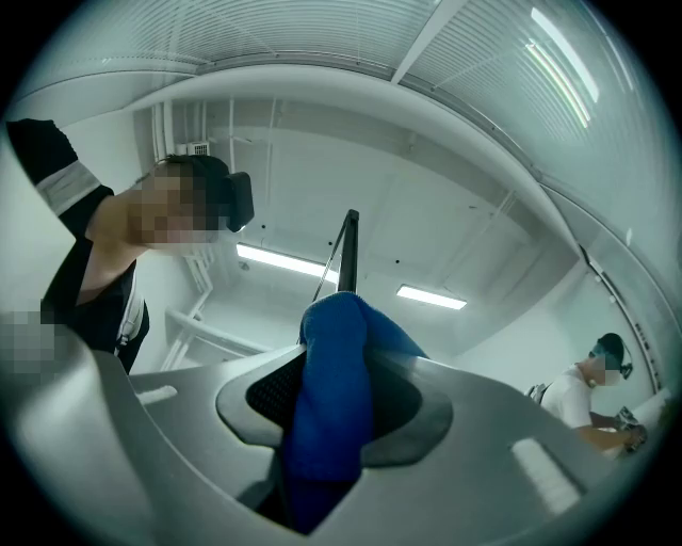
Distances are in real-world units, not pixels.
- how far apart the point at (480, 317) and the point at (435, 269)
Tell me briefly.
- Approximately 1.30 m.
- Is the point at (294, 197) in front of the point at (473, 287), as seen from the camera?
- yep
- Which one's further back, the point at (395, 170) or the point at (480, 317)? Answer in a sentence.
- It's the point at (480, 317).
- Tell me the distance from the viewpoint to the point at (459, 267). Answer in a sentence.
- I'd estimate 2.01 m.
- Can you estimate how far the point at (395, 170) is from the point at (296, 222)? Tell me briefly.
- Roughly 1.28 m in a straight line.
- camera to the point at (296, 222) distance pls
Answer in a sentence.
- I'd say 1.93 m.
